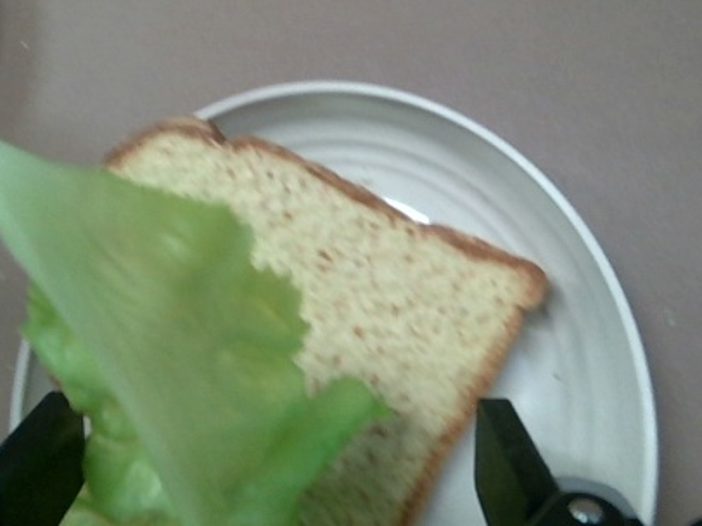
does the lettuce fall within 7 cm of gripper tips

Yes.

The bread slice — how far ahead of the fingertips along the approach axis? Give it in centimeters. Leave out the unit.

3.0

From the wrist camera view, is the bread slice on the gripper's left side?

No.

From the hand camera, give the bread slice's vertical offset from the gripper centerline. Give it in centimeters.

1.7 up

